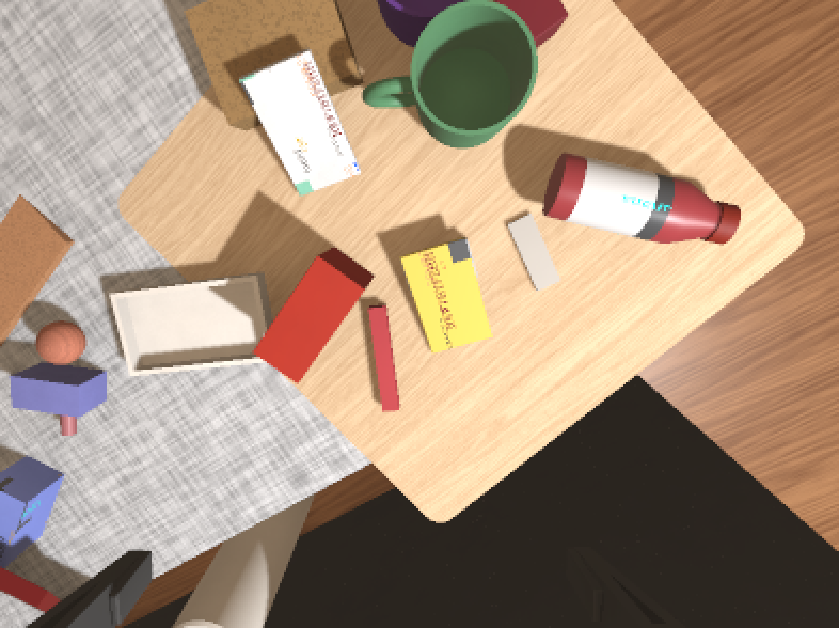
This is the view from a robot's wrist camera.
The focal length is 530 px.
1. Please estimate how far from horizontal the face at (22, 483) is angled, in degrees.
90
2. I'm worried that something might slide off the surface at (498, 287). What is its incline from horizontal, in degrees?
0
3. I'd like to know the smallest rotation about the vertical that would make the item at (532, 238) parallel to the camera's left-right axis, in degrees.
64
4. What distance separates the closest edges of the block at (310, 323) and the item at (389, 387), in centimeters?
1.1
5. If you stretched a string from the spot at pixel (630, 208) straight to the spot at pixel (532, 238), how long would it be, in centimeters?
7.8
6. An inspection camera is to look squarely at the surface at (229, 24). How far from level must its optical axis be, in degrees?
90
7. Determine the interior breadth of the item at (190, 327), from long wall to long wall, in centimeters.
6.7
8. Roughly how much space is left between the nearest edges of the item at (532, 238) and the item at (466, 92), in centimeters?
6.7
